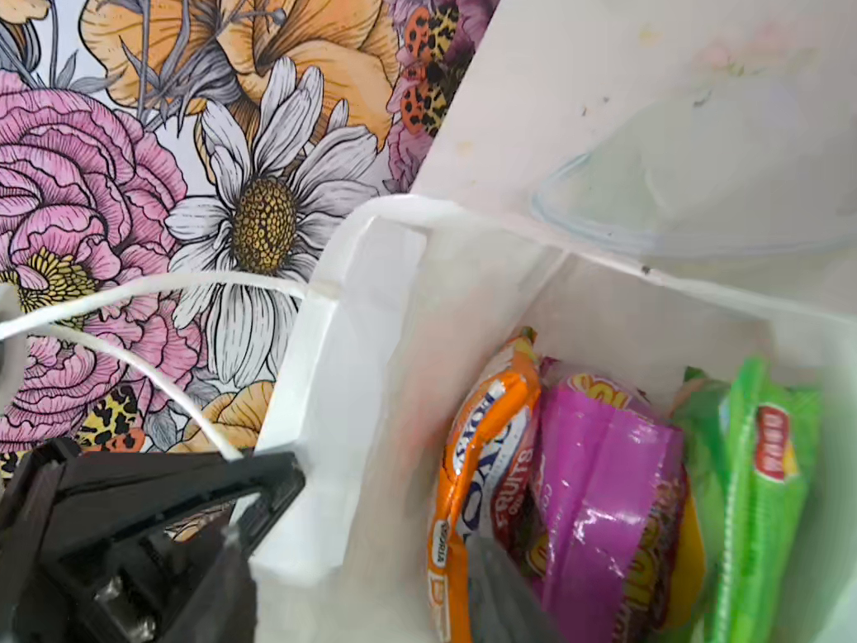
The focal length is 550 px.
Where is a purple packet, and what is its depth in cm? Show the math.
Pixel: (608, 476)
Edge pixels: (540, 535), (674, 547)
Apparent size = sqrt((674 - 540)^2 + (547 - 535)^2) = 135 px
Real size ≈ 5.7 cm
Distance from the camera = focal length * real size / apparent size = 550 * 5.7 / 135 = 23.2 cm
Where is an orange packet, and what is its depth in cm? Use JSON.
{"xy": [486, 459], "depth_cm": 26.5}
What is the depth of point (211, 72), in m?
0.54
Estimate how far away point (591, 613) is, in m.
0.24
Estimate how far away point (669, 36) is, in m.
0.48
